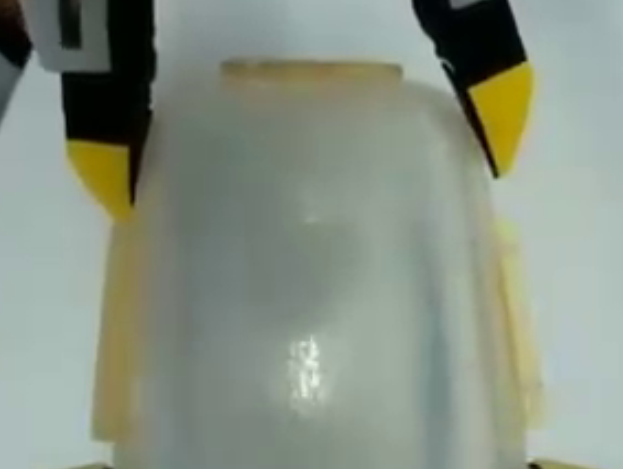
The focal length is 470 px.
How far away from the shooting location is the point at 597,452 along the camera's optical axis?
0.17m

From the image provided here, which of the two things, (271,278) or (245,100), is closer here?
(271,278)

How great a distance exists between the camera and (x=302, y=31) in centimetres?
25.9

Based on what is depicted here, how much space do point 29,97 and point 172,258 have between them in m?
0.17

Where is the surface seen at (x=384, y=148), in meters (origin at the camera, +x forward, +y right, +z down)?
(0.170, 0.027, -0.032)

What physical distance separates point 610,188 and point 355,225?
0.552ft

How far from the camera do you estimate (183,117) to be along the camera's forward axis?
174 mm

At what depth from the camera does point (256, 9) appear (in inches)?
10.52

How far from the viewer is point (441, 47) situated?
0.11 m

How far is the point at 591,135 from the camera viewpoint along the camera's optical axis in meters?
0.24

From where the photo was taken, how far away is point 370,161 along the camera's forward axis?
16.8 centimetres

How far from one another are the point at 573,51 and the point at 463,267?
0.22 m

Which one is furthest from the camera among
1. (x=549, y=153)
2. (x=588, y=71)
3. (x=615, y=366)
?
(x=588, y=71)

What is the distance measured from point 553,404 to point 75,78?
0.22 m

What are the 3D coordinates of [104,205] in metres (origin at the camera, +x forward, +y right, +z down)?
(0.145, -0.069, -0.010)

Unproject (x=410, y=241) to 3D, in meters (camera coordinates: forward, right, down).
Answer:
(0.159, 0.034, 0.002)

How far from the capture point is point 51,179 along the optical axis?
0.21 meters

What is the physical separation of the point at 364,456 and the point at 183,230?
0.312 feet

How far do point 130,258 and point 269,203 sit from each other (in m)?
0.05

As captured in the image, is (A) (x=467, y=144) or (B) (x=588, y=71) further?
(B) (x=588, y=71)

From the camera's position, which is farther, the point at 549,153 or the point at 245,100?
the point at 549,153

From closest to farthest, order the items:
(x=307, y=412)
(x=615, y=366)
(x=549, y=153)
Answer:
1. (x=307, y=412)
2. (x=615, y=366)
3. (x=549, y=153)

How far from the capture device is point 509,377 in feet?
0.45
